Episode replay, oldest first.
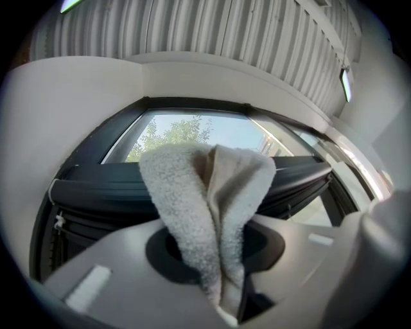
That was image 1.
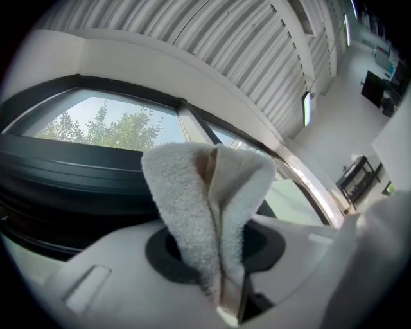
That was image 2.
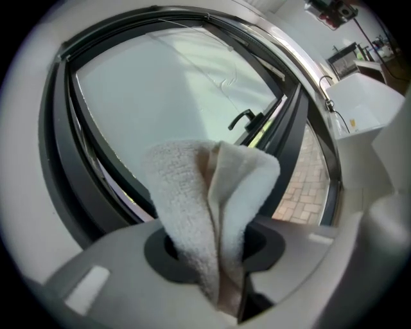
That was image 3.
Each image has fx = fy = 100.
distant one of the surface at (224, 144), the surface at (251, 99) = surface at (251, 99)
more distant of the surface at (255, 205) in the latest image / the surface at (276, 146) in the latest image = surface at (276, 146) in the latest image
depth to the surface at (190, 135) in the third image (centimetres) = 25.6
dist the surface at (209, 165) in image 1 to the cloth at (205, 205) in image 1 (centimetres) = 3.2
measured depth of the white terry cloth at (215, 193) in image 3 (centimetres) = 7.4
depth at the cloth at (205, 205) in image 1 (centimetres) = 6.9
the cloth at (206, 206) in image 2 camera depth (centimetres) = 6.4
